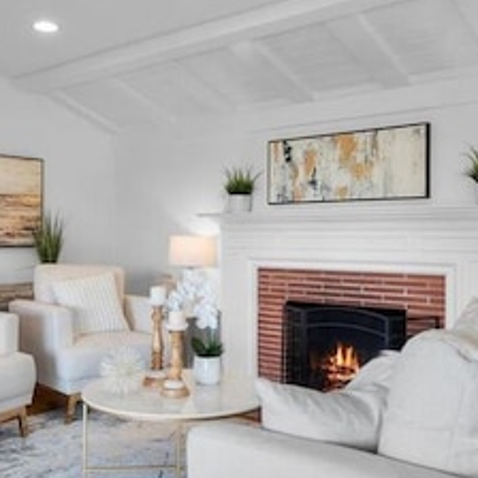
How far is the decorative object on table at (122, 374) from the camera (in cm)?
307.0
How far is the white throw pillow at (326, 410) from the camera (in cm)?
155.6
